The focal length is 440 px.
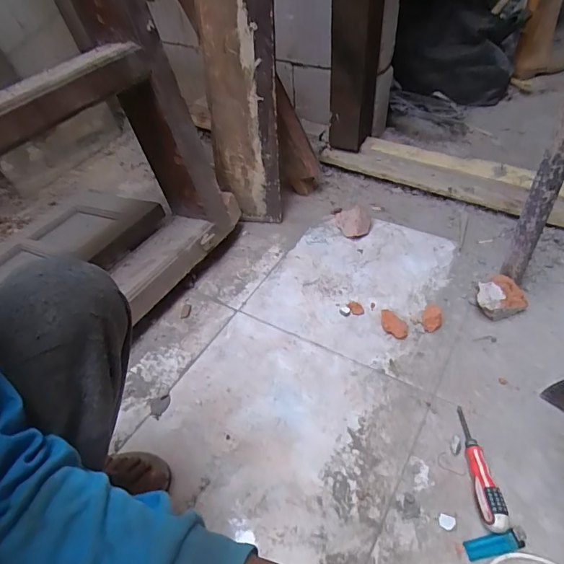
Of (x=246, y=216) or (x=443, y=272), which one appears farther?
(x=246, y=216)

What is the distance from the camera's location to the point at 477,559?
0.567 m

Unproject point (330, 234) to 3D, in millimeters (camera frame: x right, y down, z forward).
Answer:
(113, -110, 1036)

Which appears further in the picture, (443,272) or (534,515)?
(443,272)

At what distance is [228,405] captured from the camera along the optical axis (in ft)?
2.451

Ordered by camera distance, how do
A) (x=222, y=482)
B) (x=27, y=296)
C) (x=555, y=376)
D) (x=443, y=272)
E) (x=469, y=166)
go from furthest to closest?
(x=469, y=166) > (x=443, y=272) > (x=555, y=376) > (x=222, y=482) > (x=27, y=296)

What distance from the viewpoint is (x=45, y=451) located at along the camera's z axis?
13.53 inches

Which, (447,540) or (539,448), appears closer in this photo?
(447,540)

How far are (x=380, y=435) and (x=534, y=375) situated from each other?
0.286 meters

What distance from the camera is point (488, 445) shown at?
0.676m

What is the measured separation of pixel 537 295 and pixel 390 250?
0.298 metres

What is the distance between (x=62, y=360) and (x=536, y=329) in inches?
31.07

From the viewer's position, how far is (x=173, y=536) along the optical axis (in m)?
0.316

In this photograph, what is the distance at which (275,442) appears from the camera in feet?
2.292

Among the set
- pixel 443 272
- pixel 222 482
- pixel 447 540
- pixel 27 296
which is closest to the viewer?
pixel 27 296

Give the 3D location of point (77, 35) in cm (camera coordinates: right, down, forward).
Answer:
(-57.3, -69.0, 124.6)

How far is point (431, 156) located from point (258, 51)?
489 mm

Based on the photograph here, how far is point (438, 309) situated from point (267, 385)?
0.353 m

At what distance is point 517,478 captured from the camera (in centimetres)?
63.7

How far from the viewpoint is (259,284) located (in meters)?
0.951

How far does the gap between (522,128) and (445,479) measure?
1.093 m

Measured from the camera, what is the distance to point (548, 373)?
74.3cm

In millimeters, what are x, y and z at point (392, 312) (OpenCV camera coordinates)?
(213, 59, 856)
